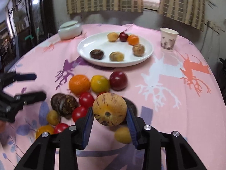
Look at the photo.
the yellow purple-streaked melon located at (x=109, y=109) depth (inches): 4.0
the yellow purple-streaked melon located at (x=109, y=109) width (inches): 1.6
